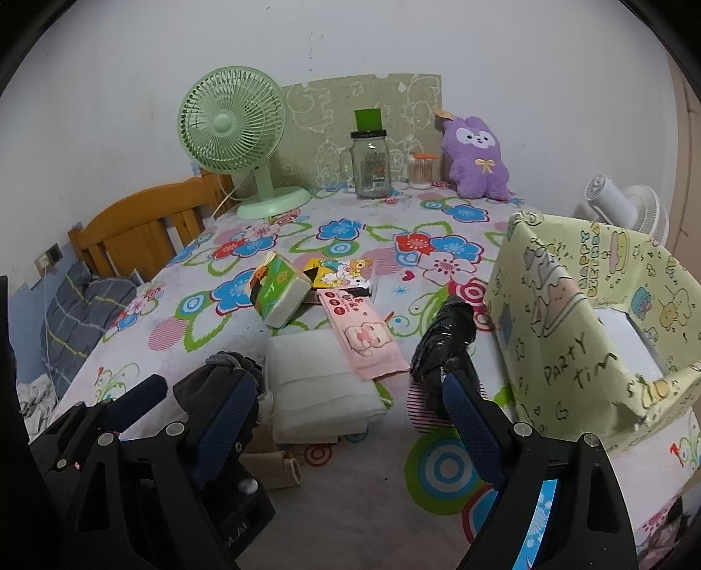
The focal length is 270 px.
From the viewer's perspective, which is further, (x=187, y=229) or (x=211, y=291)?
(x=187, y=229)

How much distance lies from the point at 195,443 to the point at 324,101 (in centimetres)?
67.1

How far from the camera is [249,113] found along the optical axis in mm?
347

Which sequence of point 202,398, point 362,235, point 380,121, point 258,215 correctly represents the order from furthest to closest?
point 258,215 > point 380,121 > point 362,235 > point 202,398

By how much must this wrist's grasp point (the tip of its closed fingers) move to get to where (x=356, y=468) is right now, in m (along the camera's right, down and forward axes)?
(0.004, 0.061, 0.006)

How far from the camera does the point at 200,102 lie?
0.323 metres

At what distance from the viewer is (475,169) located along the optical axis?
44.6 cm

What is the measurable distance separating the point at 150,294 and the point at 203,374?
280 millimetres

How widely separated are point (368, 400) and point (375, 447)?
30 mm

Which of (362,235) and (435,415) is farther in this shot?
(362,235)

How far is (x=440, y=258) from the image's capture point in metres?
0.303

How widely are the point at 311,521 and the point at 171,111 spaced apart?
888mm

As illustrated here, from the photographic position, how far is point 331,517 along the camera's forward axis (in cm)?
11.2

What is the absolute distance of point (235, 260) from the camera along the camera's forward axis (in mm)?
369

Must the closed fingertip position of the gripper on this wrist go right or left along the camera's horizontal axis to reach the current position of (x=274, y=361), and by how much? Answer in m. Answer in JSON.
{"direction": "left", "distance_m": 0.052}

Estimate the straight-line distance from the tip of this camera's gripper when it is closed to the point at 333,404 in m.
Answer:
0.033

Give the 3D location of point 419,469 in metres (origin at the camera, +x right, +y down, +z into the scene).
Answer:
(0.040, 0.097, 0.129)

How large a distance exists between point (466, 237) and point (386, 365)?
25.1 centimetres

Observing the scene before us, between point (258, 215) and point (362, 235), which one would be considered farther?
point (258, 215)

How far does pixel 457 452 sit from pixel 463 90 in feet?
2.268

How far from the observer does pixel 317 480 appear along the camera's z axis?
131mm

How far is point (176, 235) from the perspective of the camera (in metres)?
0.730

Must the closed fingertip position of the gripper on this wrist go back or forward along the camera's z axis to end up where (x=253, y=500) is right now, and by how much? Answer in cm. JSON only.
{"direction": "back", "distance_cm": 6.3}

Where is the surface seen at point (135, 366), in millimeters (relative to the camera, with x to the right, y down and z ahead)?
(-227, 70, 215)

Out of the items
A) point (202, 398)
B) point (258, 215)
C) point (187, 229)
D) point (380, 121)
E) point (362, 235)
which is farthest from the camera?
point (187, 229)

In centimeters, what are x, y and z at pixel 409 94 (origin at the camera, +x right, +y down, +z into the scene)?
(14.1, -47.2, 47.6)

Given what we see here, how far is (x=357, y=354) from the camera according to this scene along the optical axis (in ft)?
0.590
